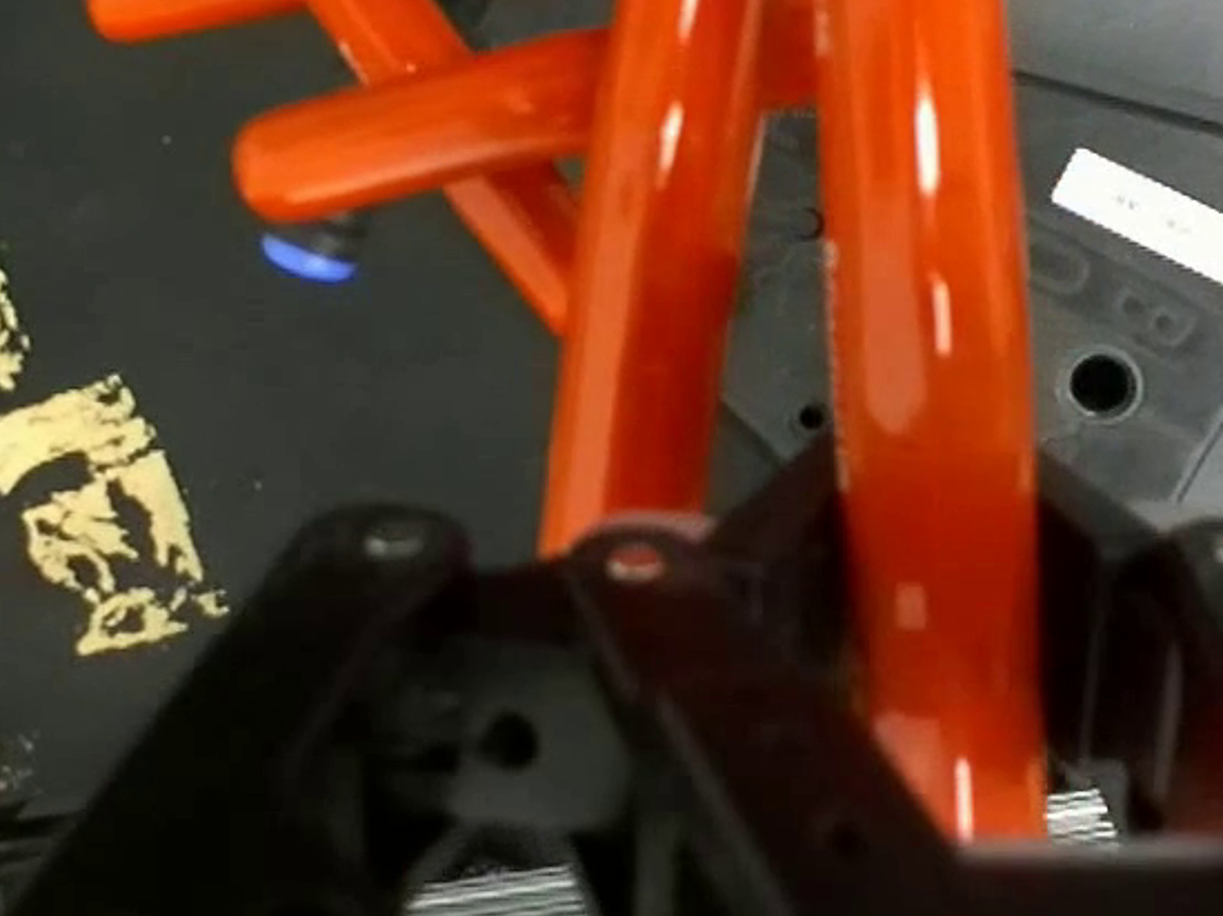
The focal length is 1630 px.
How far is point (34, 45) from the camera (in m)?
0.439
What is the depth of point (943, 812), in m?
0.091
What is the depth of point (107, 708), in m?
0.470
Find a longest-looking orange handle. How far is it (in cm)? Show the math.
Pixel: (935, 436)
Endpoints: (827, 299), (1023, 289)
Size in pixels = sqrt((1023 - 827)^2 + (299 - 289)^2) = 196 px
Real size ≈ 1.7 cm
Depth = focal length * real size / size in pixels = 1630 * 1.7 / 196 = 14.1 cm
